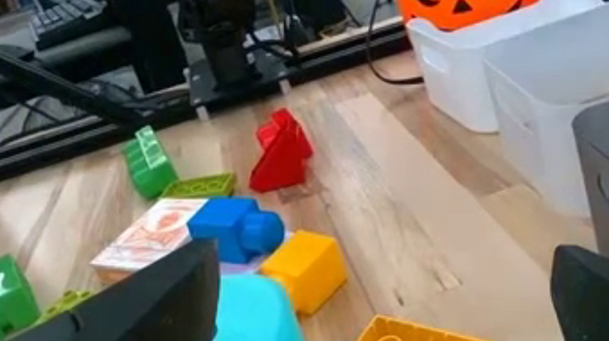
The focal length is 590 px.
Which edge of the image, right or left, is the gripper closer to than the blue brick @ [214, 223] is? right
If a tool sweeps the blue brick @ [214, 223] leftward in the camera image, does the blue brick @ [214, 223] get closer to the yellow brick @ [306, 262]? no
